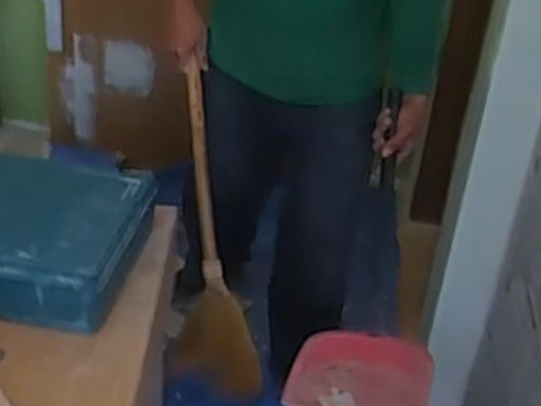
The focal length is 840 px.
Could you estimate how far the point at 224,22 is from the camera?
175.1 cm

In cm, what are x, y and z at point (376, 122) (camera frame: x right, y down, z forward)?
(21.2, -16.0, 167.8)

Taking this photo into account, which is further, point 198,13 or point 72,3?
point 72,3

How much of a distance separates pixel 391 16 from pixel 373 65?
0.327 feet

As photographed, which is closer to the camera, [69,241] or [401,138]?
[69,241]

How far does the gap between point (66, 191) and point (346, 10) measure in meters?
0.638

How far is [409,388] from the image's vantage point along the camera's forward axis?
169.2cm

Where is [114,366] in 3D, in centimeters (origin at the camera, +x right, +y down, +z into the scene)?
(-22.6, 23.6, 122.6)

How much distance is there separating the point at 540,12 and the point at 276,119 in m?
0.577

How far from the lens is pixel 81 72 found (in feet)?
9.445

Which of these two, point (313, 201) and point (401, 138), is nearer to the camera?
point (401, 138)

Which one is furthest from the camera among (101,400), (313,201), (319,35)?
(313,201)

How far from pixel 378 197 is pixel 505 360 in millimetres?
420

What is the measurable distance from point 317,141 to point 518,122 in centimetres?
41.2

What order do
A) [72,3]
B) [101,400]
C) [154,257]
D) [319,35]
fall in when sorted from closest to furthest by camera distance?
[101,400] → [154,257] → [319,35] → [72,3]

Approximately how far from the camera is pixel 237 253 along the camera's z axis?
227.6cm

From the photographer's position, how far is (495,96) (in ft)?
5.464

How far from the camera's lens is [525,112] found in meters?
1.641

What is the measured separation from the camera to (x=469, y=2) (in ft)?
8.547

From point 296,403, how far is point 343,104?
600 millimetres

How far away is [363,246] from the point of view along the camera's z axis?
181.9 centimetres

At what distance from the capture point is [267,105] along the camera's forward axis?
5.937ft

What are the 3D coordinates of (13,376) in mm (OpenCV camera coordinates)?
(-365, 247, 1211)
